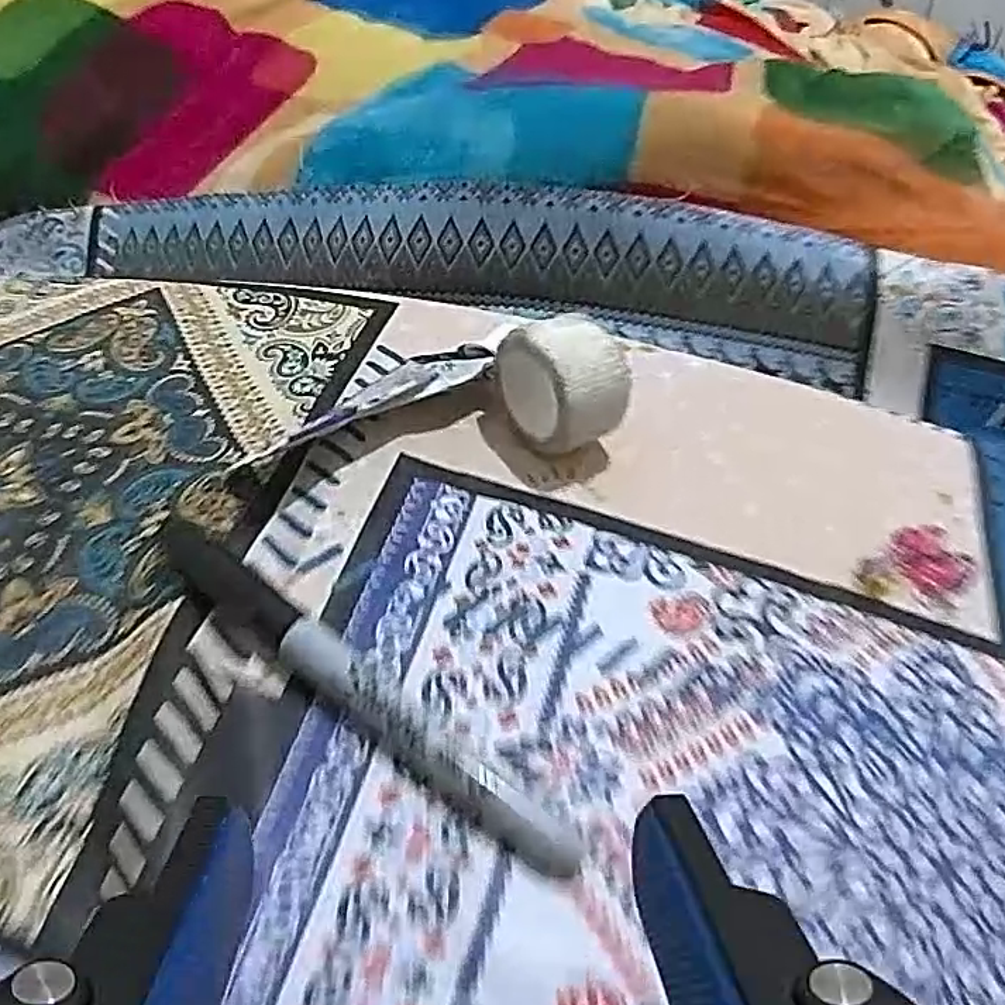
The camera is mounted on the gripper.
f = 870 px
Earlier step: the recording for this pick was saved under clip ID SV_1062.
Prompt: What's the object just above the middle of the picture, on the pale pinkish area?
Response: It's a white roll of tape.

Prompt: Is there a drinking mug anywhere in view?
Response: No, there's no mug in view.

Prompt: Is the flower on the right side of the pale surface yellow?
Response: No, that flower is pinkish red.

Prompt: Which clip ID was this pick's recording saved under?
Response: It was saved under clip ID SV_1062.

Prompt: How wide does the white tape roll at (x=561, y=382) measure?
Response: 38 mm

